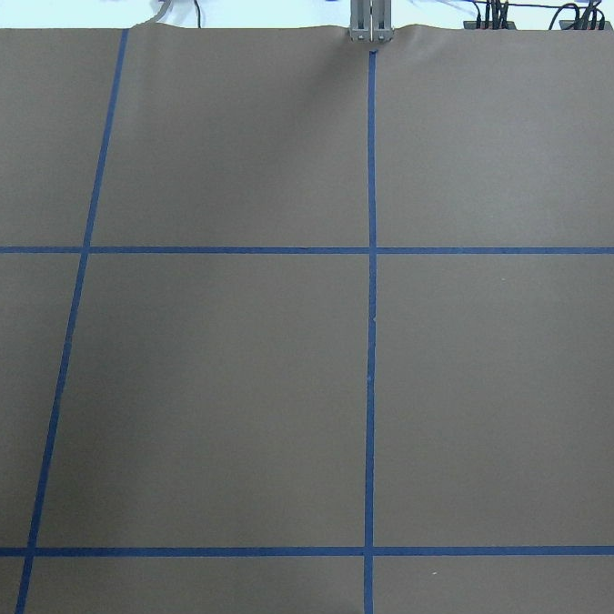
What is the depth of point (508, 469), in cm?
79.6
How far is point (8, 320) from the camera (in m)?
0.856
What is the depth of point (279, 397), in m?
0.825
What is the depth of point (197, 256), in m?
0.896
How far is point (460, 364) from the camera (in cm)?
84.1
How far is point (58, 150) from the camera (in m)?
0.950
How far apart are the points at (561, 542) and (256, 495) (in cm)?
37.4
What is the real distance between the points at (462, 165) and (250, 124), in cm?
33.0
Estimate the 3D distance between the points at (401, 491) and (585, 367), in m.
0.295
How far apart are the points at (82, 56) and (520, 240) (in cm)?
75.5
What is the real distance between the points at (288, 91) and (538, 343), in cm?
55.0
